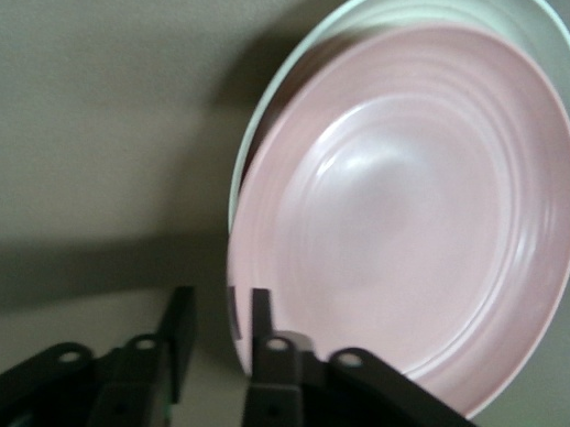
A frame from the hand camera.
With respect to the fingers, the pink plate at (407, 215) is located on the right.
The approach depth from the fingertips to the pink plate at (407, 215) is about 4 cm.
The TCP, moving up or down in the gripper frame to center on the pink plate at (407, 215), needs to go 4 cm up.
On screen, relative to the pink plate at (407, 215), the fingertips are lower.
